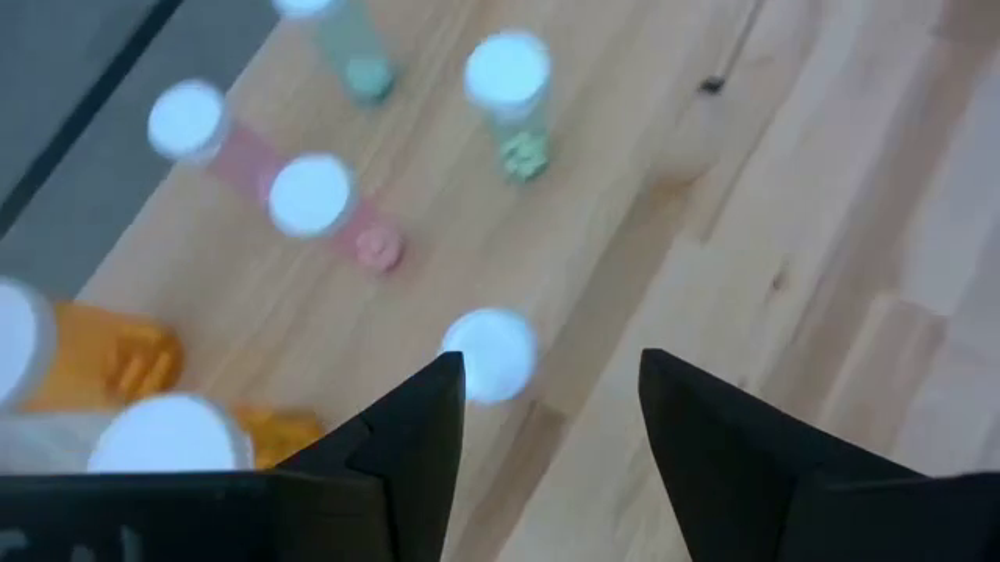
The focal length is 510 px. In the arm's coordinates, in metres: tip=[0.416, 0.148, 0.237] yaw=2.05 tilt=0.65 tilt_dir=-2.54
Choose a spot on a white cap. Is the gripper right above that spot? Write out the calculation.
White cap: at (491, 334)
Going straight down, the gripper lands at: (556, 417)
Error right in the picture ≈ -0.016 m
Error up in the picture ≈ 0.014 m
Picture right, in the arm's axes = (cos(yaw), sin(yaw)) = (cos(2.05), sin(2.05)) = (-0.461, 0.887)
Picture up, in the arm's axes = (-sin(yaw), cos(yaw)) = (-0.887, -0.461)
Move = error right · picture right + error up · picture up = -0.016 · (-0.461, 0.887) + 0.014 · (-0.887, -0.461) = (-0.005, -0.021) m
Target = tip + move = (0.416, 0.148) + (-0.005, -0.021) = (0.411, 0.127) m
Length of the move = √((-0.005)² + (-0.021)²) = 0.022 m
Lined up (within 0.02 m)? 0.022 ≥ 0.02, so no
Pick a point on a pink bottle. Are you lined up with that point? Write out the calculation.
Pink bottle: at (317, 205)
Going straight down, the gripper lands at: (556, 417)
Error right in the picture ≈ -0.070 m
Error up in the picture ≈ 0.056 m
Picture right, in the arm's axes = (cos(yaw), sin(yaw)) = (cos(2.05), sin(2.05)) = (-0.461, 0.887)
Picture up, in the arm's axes = (-sin(yaw), cos(yaw)) = (-0.887, -0.461)
Move = error right · picture right + error up · picture up = -0.070 · (-0.461, 0.887) + 0.056 · (-0.887, -0.461) = (-0.017, -0.088) m
Target = tip + move = (0.416, 0.148) + (-0.017, -0.088) = (0.399, 0.060) m
Length of the move = √((-0.017)² + (-0.088)²) = 0.090 m
Lined up (within 0.02 m)? 0.090 ≥ 0.02, so no
